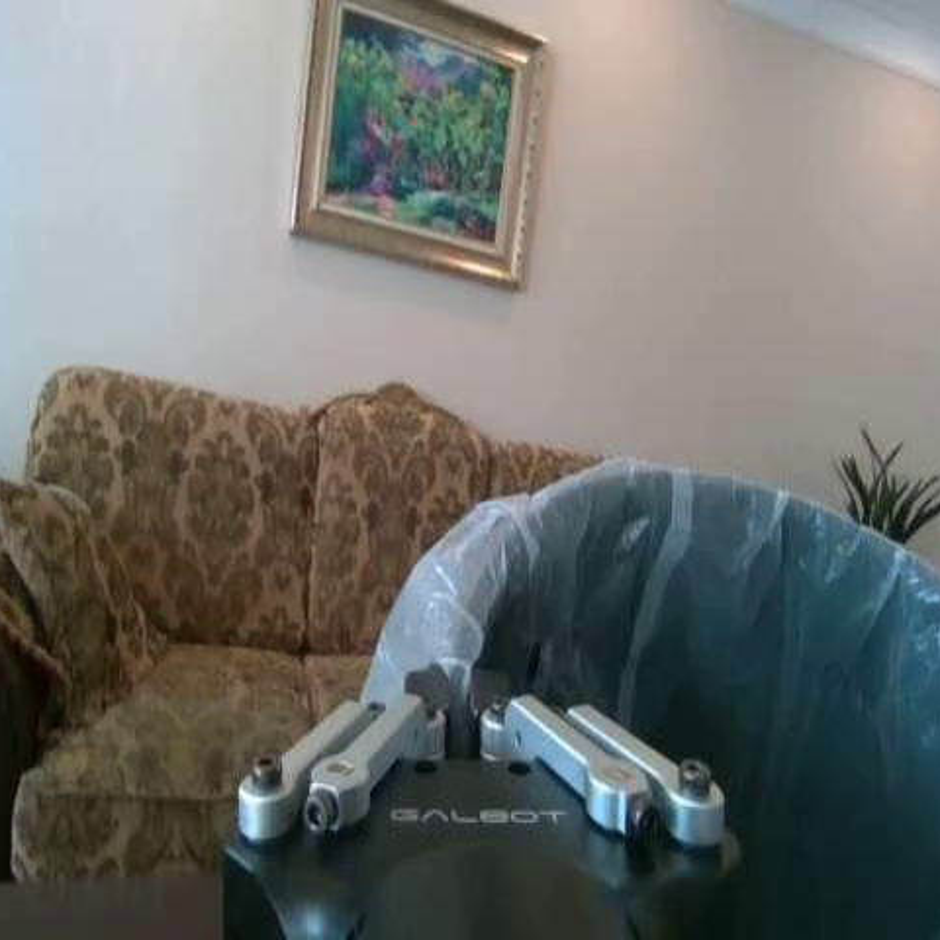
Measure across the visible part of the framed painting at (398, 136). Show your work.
Real size ≈ 79.5 cm
Edge pixels: (302, 127), (536, 150)
Apparent size = √((536 − 302)² + (150 − 127)²) = 235 px
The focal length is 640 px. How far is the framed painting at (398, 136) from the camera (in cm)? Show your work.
Distance from the camera = focal length × real size / apparent size = 640 × 79.5 / 235 = 216.5 cm
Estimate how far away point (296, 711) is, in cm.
137.8
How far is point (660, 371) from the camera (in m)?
2.417
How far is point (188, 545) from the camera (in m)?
1.660
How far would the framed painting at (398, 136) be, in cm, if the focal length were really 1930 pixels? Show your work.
Distance from the camera = focal length × real size / apparent size = 1930 × 79.5 / 235 = 652.9 cm
